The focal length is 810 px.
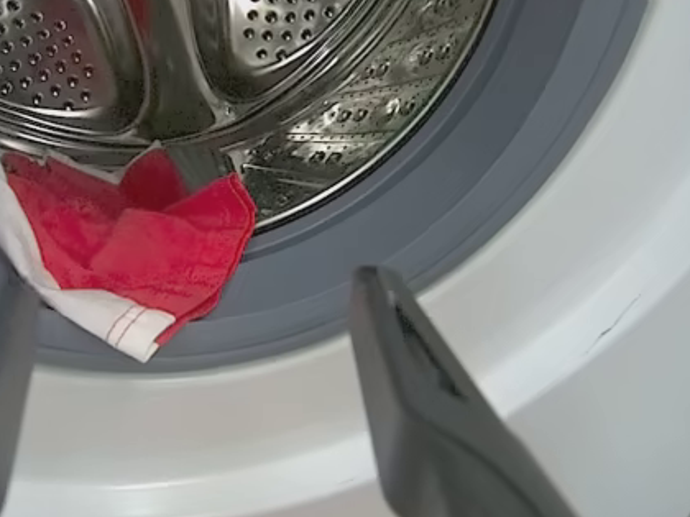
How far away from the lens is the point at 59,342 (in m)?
0.313

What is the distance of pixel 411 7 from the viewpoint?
1.843 ft

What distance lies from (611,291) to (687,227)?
41 mm

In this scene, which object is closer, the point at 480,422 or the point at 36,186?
the point at 480,422

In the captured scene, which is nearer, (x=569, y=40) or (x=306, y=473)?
(x=569, y=40)

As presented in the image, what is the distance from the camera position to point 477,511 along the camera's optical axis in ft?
0.246

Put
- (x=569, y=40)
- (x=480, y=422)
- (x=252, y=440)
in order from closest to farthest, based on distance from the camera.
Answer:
(x=480, y=422) < (x=569, y=40) < (x=252, y=440)

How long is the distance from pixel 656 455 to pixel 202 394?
0.237m

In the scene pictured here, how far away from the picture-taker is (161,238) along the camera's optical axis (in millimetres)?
354

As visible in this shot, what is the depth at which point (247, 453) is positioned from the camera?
0.382 meters

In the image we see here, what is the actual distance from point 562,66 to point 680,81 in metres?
0.052

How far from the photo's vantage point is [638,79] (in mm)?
316

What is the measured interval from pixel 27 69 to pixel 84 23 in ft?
0.182

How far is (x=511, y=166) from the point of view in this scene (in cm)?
32.5

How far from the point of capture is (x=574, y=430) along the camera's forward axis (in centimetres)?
41.3

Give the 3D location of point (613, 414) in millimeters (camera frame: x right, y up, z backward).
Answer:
(124, -72, -414)

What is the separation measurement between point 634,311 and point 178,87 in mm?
365

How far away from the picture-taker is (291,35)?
594mm

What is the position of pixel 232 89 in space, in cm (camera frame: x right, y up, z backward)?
(-8.6, 12.9, -60.8)

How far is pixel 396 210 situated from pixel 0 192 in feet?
0.558

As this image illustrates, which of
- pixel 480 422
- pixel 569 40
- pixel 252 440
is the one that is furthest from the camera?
pixel 252 440

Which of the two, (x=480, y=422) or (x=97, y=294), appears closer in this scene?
(x=480, y=422)

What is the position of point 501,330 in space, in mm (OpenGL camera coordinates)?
(68, -31, -381)
